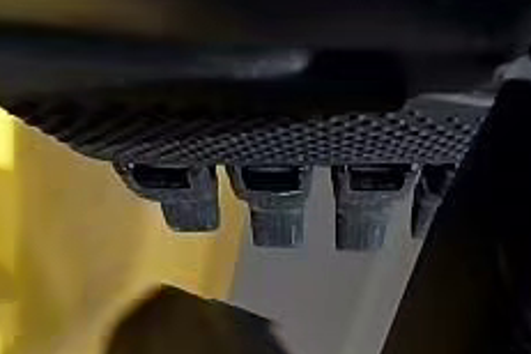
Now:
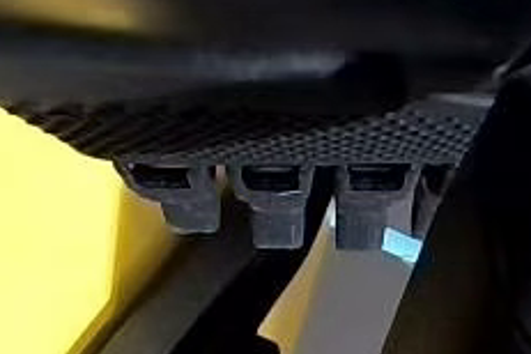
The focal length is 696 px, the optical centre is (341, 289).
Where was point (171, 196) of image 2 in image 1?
on the gripper
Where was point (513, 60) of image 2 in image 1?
on the gripper
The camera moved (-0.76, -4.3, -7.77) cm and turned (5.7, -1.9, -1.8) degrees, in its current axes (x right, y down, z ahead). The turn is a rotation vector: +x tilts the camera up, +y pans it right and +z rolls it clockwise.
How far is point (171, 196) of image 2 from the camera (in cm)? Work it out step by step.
In image 1: it moves with the camera, so can't triangulate
Estimated depth ≈ 12.2 cm
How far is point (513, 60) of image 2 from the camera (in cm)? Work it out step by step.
In image 1: it moves with the camera, so can't triangulate
Estimated depth ≈ 5.9 cm
